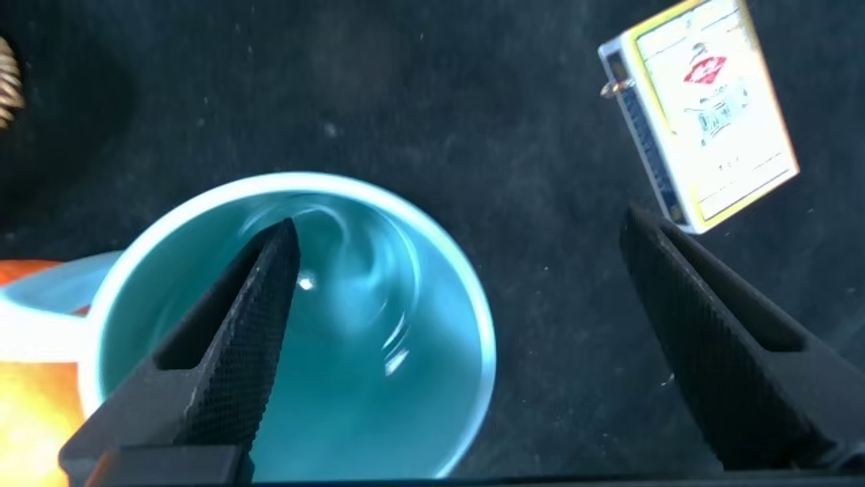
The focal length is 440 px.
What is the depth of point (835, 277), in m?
0.24
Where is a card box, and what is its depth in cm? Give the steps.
Position in the image: (703, 115)
Edge pixels: (637, 145), (769, 77)
Size in pixels = √((769 - 637)² + (145 - 77)²) = 148 px
Actual size ≈ 6.7 cm
Depth = focal length · actual size / size in pixels = 440 · 6.7 / 148 = 19.9 cm
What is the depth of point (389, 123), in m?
0.18
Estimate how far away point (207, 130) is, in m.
0.17
